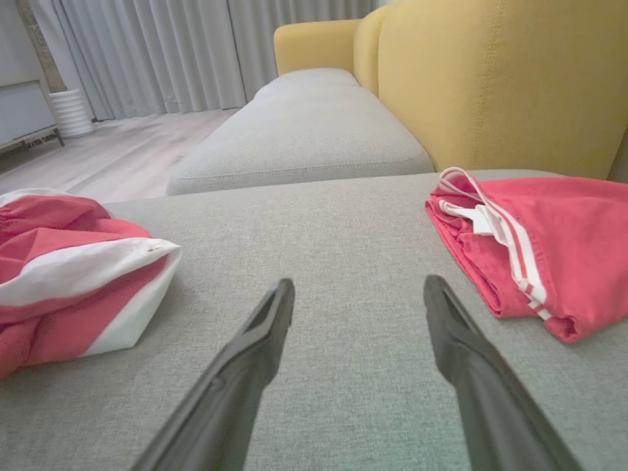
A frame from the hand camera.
(1) Estimate depth: point (212, 41). [centimetres] Just the number.
Solution: 345.6
(2) Estimate depth: point (20, 373). [centimetres] Just the number.
Solution: 20.9
(3) Estimate depth: point (442, 336). [centimetres] Just the number.
Solution: 8.0
(4) Estimate depth: point (613, 210). [centimetres] Just the number.
Solution: 24.2
(5) Estimate depth: point (564, 357). [centimetres] Just the number.
Solution: 16.7
